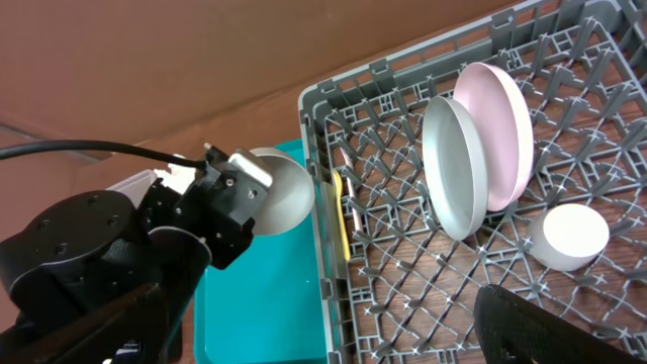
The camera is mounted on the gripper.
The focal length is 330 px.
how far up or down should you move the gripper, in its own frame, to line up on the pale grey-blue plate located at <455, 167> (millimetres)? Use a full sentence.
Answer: For the arm to point straight at the pale grey-blue plate located at <455, 167>, its up/down shift in the gripper's frame is 94 mm down.
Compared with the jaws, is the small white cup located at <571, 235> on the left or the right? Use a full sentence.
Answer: To bring the tool in line with the small white cup located at <571, 235>, nudge it right.
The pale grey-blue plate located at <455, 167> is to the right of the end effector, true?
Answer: Yes.
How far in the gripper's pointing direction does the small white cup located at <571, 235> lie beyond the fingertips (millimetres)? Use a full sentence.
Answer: The fingertips would come level with the small white cup located at <571, 235> after a forward move of 223 mm.
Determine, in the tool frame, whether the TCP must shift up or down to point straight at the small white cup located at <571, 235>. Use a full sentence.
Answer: In the gripper frame, pointing straight at the small white cup located at <571, 235> requires the gripper to move down.
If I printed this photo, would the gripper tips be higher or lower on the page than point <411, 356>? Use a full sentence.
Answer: In the photo, the gripper tips appear higher than point <411, 356>.
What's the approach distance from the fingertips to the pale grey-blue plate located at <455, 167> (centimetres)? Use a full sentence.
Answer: The remaining forward travel before the fingers are even with the pale grey-blue plate located at <455, 167> is 33.3 cm.
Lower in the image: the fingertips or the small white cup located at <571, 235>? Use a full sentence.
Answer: In the image, the fingertips appear lower than the small white cup located at <571, 235>.
